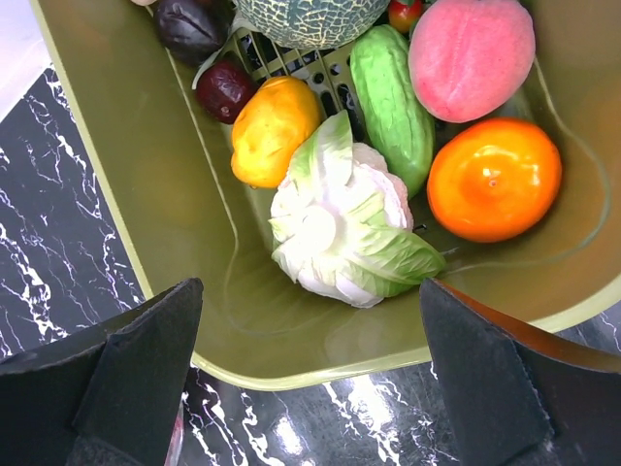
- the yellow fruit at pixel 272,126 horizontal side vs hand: left
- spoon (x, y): no spoon in view
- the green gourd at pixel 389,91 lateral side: right
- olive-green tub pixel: 176,195
